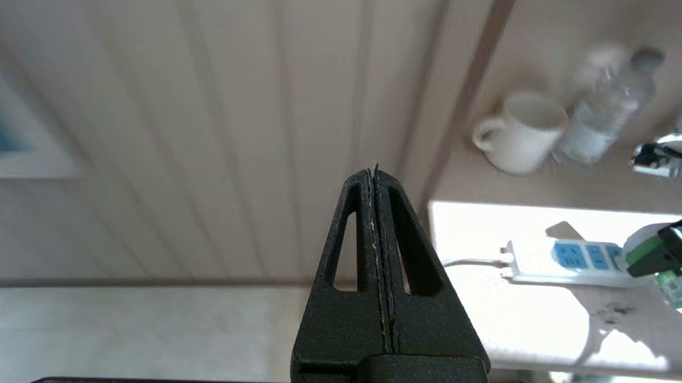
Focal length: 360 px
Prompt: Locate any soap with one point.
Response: I'd need a view that shows the soap, and this one doesn't.

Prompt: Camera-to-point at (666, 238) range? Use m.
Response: 0.350 m.

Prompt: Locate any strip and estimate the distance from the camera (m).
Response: (558, 258), 0.449 m

